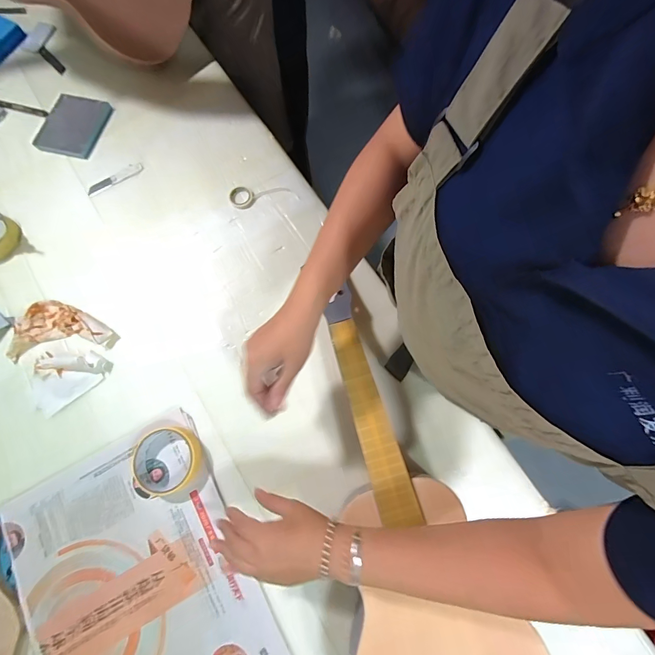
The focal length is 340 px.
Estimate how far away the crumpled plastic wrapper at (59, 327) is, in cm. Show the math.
Endpoints: (7, 351), (119, 336)
Real size ~ 17.3 cm
Size in pixels = sqrt((119 - 7)**2 + (351 - 336)**2) = 113 px
Distance = focal length * real size / size in pixels = 340 * 17.3 / 113 = 52.1 cm
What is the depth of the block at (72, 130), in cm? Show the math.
Endpoints: (88, 98), (58, 154)
Real size ~ 11.8 cm
Size in pixels = sqrt((88 - 58)**2 + (154 - 98)**2) = 64 px
Distance = focal length * real size / size in pixels = 340 * 11.8 / 64 = 62.7 cm
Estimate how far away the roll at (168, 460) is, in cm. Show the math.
Endpoints: (171, 426), (172, 502)
Real size ~ 10.4 cm
Size in pixels = sqrt((172 - 171)**2 + (502 - 426)**2) = 76 px
Distance = focal length * real size / size in pixels = 340 * 10.4 / 76 = 46.5 cm
